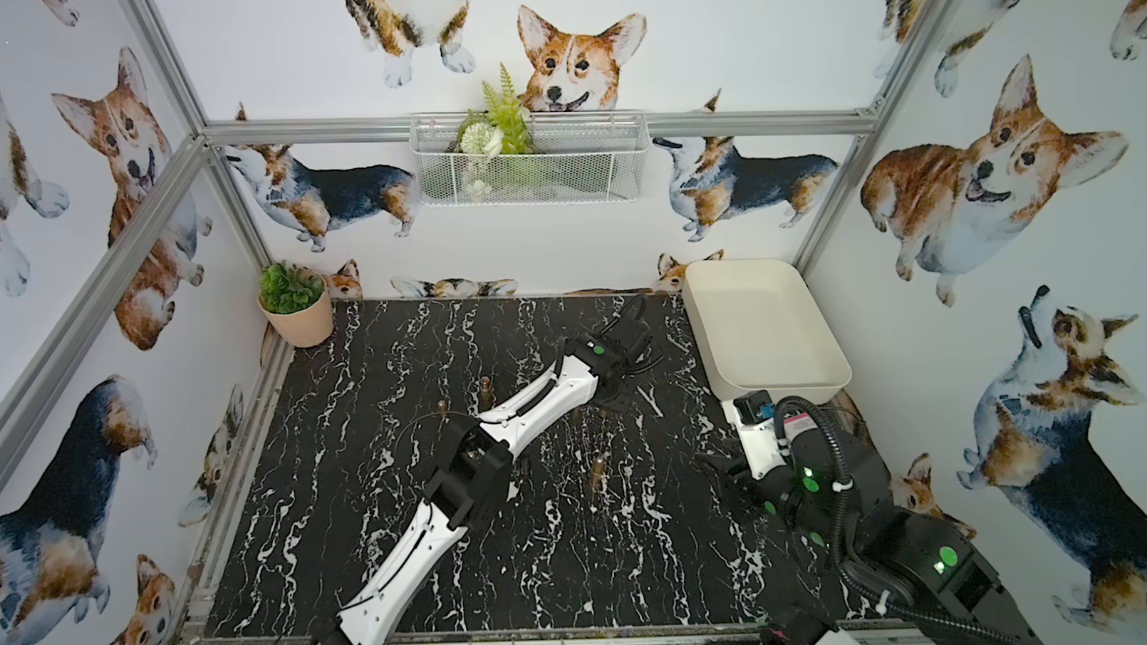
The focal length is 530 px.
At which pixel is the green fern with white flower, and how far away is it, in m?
(505, 128), 0.833 m
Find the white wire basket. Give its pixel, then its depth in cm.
(507, 157), 85.6 cm
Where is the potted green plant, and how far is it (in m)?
(296, 301), 1.058 m
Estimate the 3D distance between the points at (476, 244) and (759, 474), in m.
0.796
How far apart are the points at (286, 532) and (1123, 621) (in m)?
1.105
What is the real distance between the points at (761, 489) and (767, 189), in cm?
72.6
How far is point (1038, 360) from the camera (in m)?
0.697
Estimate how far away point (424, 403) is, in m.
1.062
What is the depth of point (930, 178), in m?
0.866
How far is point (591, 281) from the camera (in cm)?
125.6
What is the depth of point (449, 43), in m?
0.858
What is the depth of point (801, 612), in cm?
68.9
